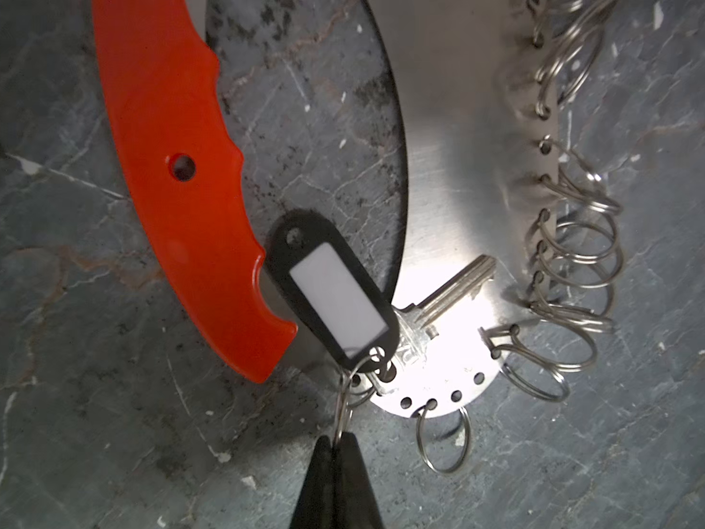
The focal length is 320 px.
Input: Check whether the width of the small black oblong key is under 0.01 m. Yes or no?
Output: no
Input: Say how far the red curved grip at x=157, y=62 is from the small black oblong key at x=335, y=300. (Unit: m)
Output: ~0.074 m
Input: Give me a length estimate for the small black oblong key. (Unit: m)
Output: ~0.053 m
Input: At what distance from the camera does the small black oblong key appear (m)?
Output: ~0.099 m
